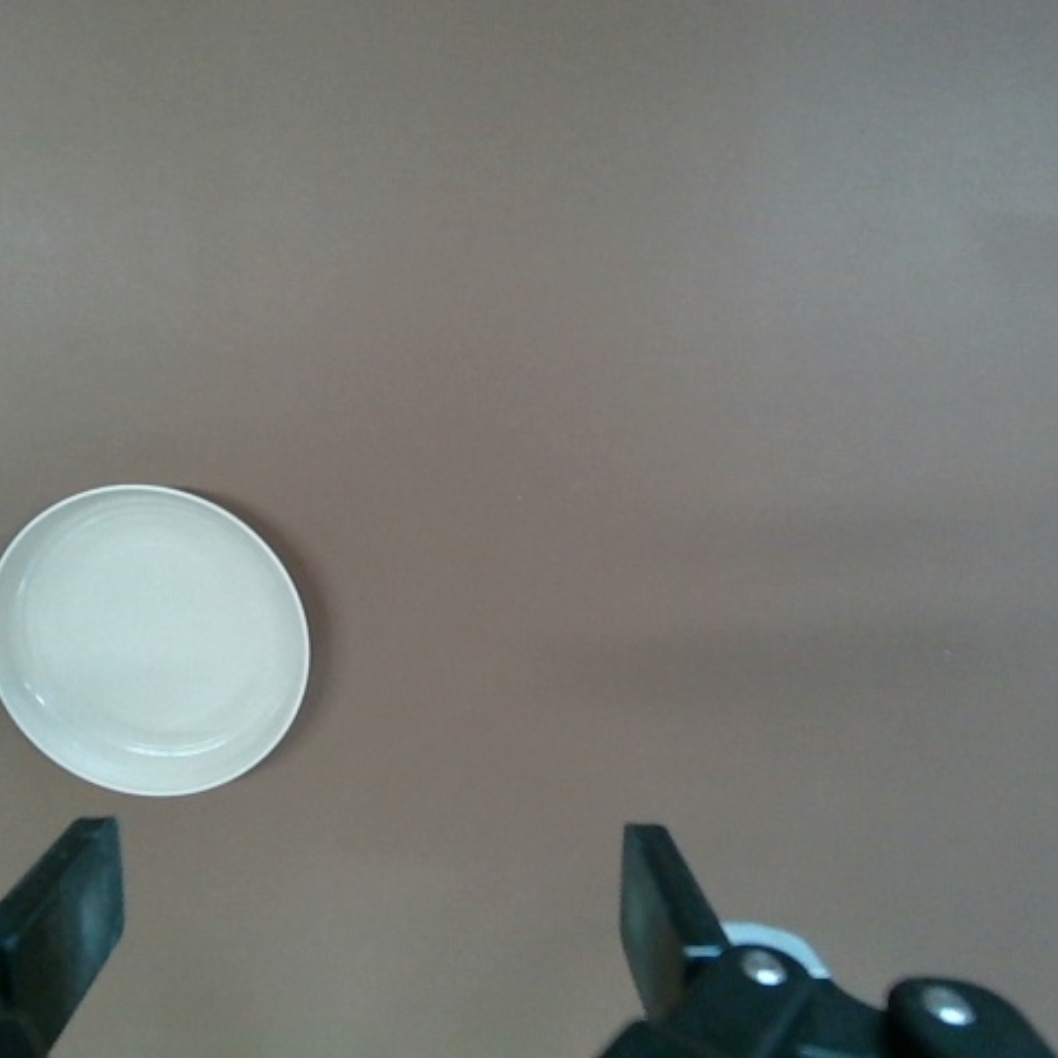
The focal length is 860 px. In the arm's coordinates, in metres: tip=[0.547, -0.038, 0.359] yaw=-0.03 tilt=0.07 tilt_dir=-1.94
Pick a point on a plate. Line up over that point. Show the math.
Plate: at (148, 649)
Where the gripper would land: (425, 521)
Offset right in the image: about -0.176 m
Offset up in the image: about -0.080 m
Image right, in the arm's axes = (cos(yaw), sin(yaw)) = (cos(-0.03), sin(-0.03)) = (1.000, -0.030)
Image up, in the arm's axes = (-sin(yaw), cos(yaw)) = (0.030, 1.000)
Move = offset right * image right + offset up * image up = -0.176 * (1.000, -0.030) + (-0.080) * (0.030, 1.000) = (-0.178, -0.075) m
Goal = tip + move = (0.547, -0.038) + (-0.178, -0.075) = (0.369, -0.113) m
Distance to move = sqrt((-0.178)^2 + (-0.075)^2) = 0.193 m
Lined up already (within 0.02 m)? 0.193 >= 0.02, so no
